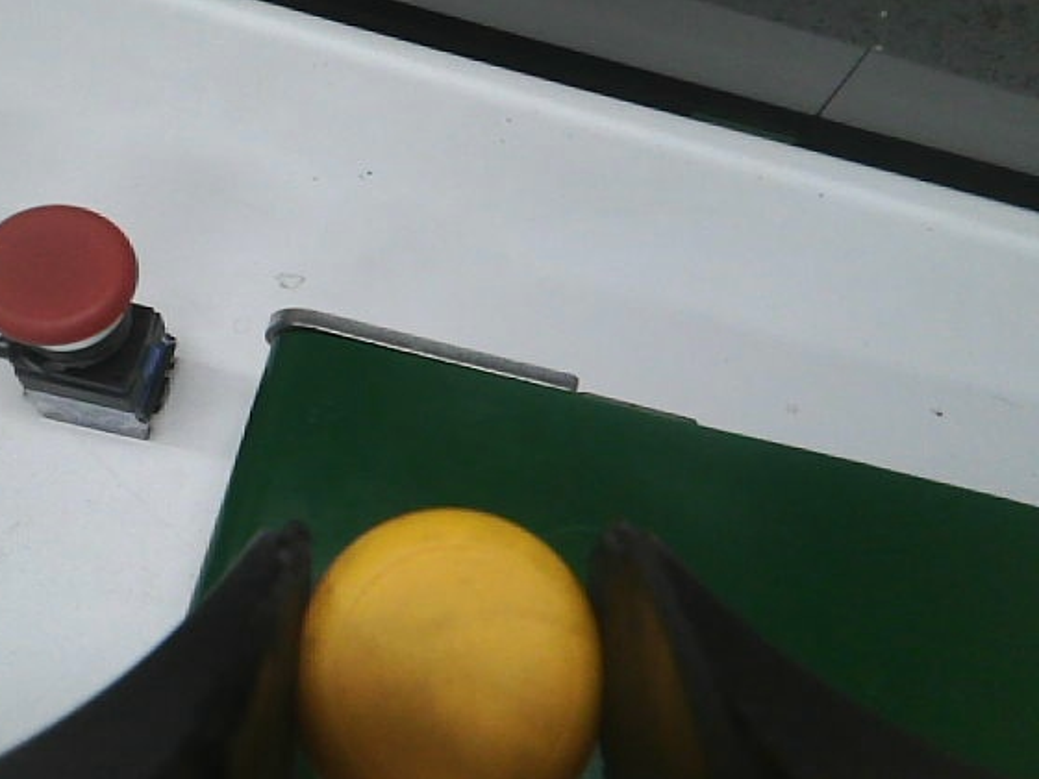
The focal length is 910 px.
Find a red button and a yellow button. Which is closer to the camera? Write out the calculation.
Red button: pixel (52, 276), depth ≈ 22.1 cm
Yellow button: pixel (452, 667), depth ≈ 10.6 cm
Compare the depths: 10.6 < 22.1
Answer: yellow button
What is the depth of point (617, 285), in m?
0.331
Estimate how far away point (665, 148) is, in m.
0.358
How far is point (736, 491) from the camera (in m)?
0.228
